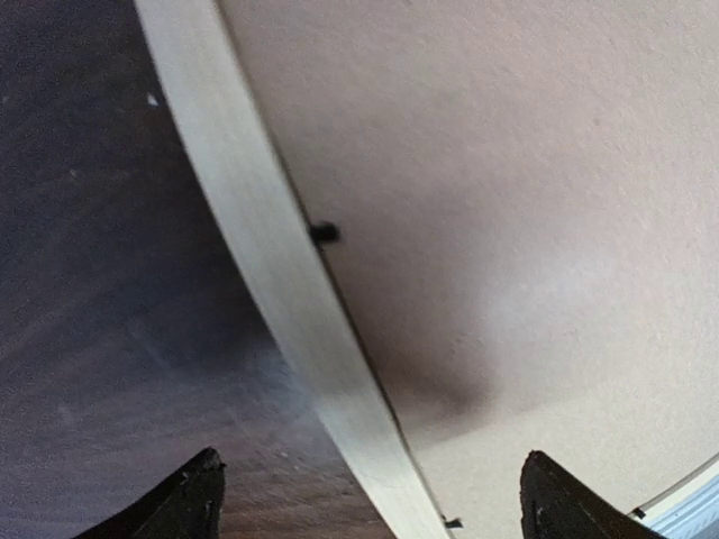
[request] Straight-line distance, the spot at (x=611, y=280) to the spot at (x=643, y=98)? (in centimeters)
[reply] Around 5.6 centimeters.
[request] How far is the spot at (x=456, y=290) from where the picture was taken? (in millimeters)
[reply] It's roughly 97 millimeters from the lens.
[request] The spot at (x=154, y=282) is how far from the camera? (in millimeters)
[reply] The camera is 111 millimeters from the spot at (x=154, y=282).
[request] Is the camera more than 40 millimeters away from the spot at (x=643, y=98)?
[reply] Yep
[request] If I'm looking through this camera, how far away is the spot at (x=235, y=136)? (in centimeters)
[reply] Looks like 7.8 centimeters.
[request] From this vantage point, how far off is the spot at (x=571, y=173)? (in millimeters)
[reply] The depth is 89 millimeters.
